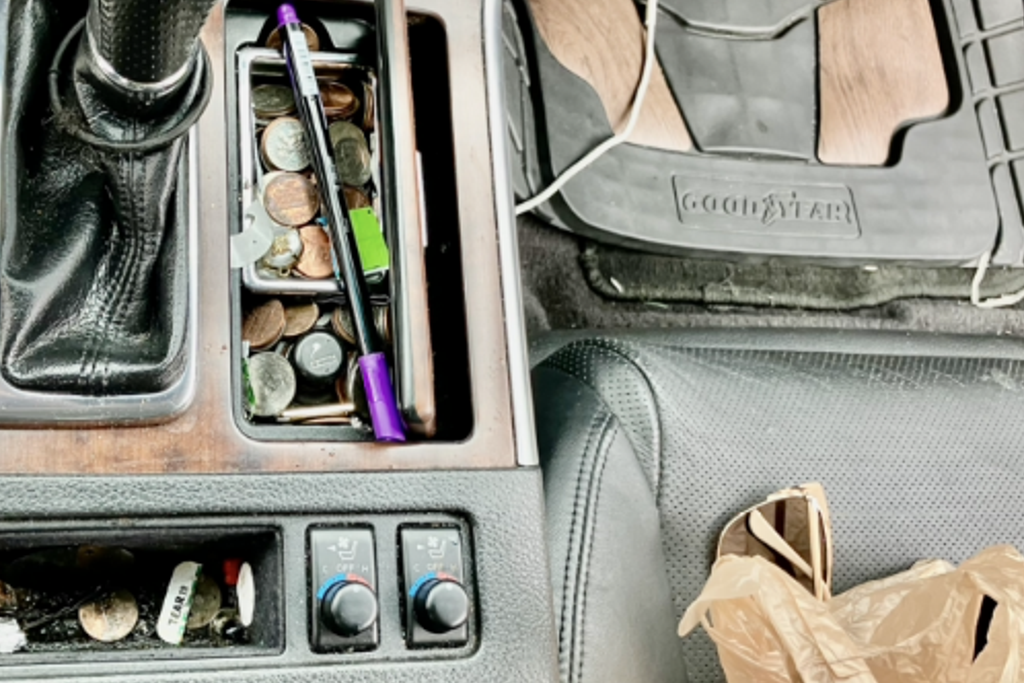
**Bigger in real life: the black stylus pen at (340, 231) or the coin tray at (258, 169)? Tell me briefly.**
Probably the black stylus pen.

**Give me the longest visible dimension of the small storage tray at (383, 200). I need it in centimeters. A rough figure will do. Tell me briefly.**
Best guess, 15 cm.

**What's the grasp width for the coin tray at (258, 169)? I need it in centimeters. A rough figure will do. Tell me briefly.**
About 5 cm, judging by the image.

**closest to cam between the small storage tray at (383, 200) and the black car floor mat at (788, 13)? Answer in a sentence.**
The nearer one is the small storage tray.

